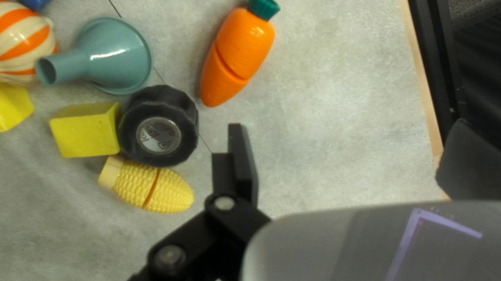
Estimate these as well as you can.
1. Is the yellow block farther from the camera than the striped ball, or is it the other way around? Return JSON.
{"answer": "yellow block"}
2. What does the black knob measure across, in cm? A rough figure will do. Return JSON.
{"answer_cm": 5}
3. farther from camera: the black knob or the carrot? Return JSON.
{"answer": "black knob"}
